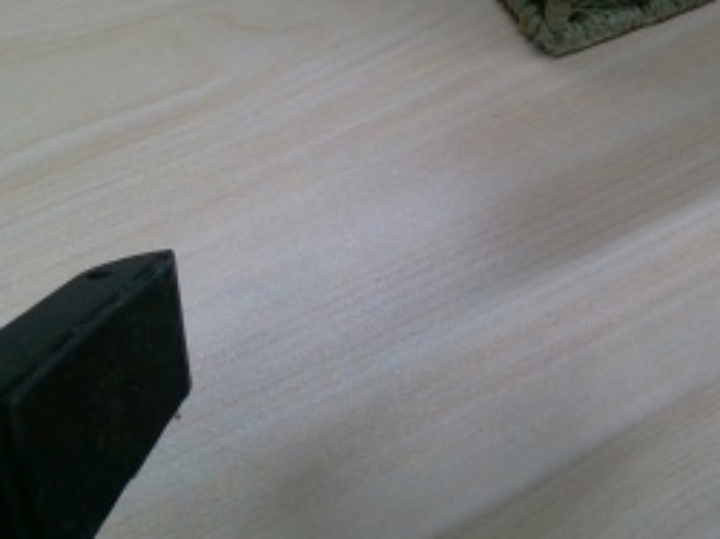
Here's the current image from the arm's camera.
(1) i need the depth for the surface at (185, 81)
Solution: Looks like 6.8 in.
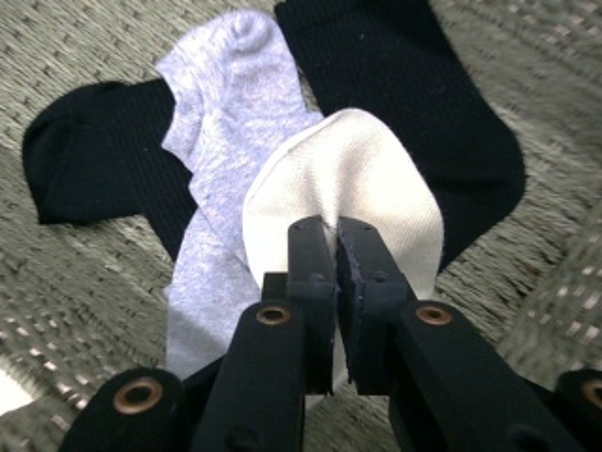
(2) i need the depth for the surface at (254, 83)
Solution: Looks like 8.1 in.
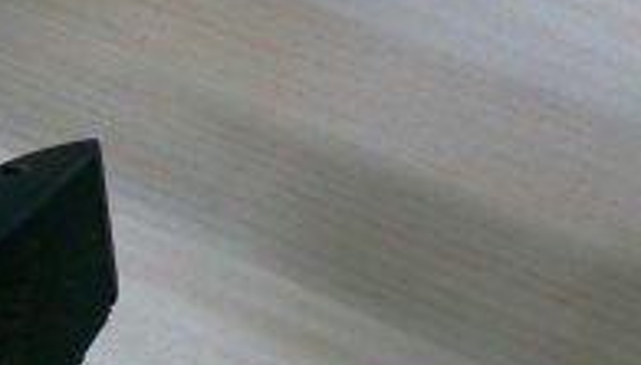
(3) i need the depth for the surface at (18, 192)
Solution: Looks like 3.1 in.
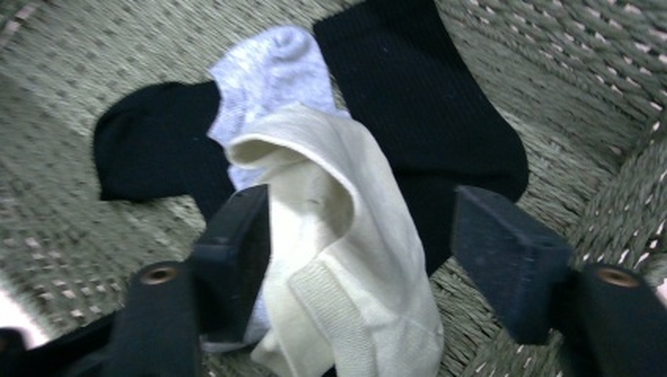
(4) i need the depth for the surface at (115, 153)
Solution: Looks like 8.2 in.
